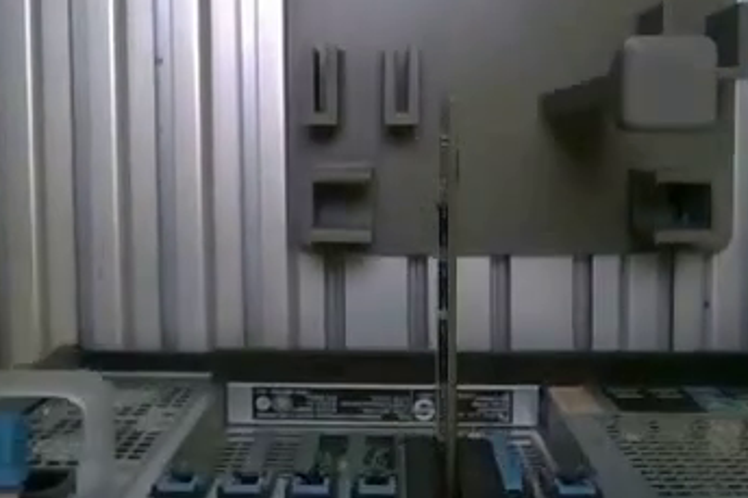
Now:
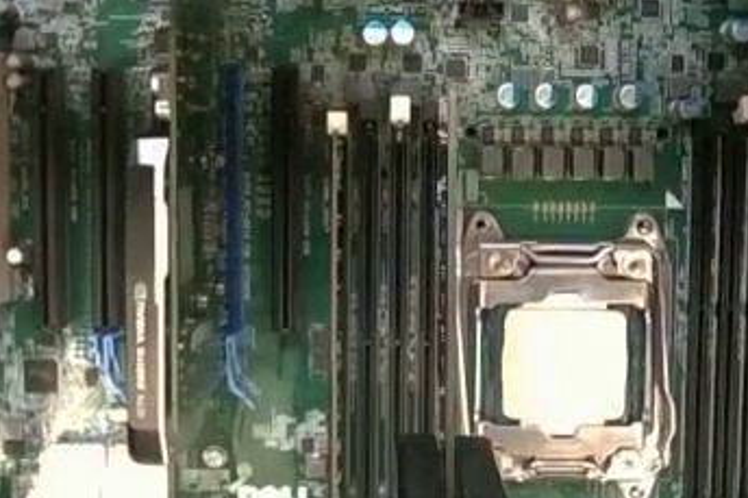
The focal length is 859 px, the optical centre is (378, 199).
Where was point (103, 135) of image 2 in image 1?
out of view
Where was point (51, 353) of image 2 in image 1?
out of view
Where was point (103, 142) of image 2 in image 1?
out of view
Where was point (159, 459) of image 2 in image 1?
out of view
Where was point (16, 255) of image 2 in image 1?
out of view
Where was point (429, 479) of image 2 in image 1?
on the gripper
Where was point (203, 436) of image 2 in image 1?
out of view
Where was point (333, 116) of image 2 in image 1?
out of view
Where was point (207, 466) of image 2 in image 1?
out of view
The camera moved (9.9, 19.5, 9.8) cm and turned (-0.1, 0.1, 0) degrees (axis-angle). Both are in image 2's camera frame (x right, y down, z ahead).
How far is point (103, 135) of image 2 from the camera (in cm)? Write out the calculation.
Same point in image 1: out of view, so can't triangulate
Depth by eye ≈ 28.9 cm
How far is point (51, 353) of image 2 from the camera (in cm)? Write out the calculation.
Same point in image 1: out of view, so can't triangulate
Depth by eye ≈ 30.0 cm
